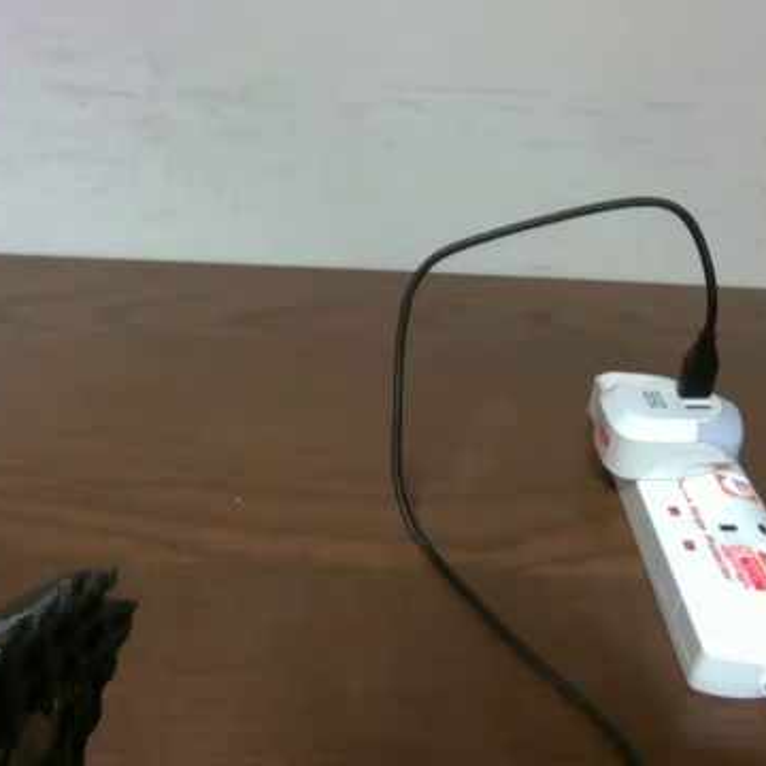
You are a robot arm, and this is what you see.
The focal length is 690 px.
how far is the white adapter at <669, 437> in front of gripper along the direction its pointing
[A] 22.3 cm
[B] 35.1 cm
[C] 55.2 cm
[A] 22.3 cm
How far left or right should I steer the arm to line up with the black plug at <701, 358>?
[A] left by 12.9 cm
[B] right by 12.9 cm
[B] right by 12.9 cm
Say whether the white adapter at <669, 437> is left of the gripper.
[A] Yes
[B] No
[B] No
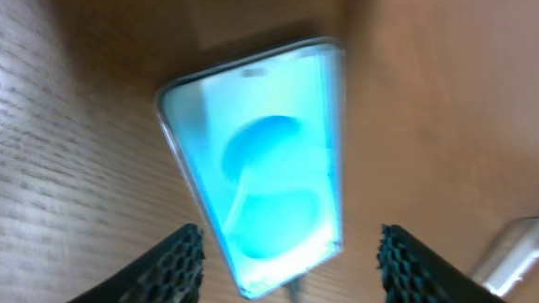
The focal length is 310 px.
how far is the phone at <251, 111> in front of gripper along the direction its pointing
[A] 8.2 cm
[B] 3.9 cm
[B] 3.9 cm
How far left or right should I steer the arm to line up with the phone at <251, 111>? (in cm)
left by 1.4 cm
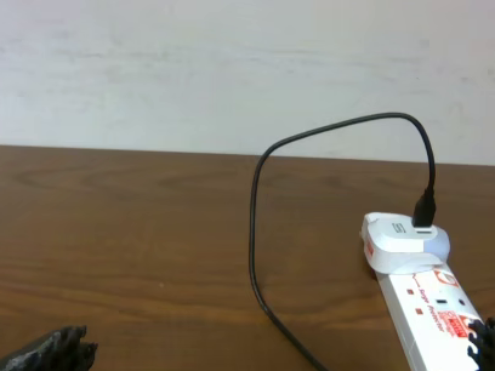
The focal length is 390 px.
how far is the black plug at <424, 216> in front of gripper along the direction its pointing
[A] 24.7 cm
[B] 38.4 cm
[A] 24.7 cm
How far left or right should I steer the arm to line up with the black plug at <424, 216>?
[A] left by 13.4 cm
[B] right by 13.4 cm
[B] right by 13.4 cm
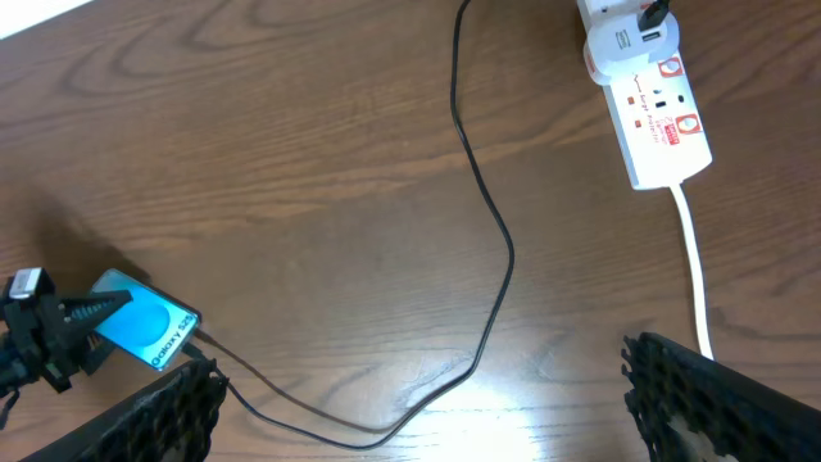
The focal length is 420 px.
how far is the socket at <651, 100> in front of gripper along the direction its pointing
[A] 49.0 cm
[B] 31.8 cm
[B] 31.8 cm
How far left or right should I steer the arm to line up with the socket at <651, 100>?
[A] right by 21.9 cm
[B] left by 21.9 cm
[A] right by 21.9 cm
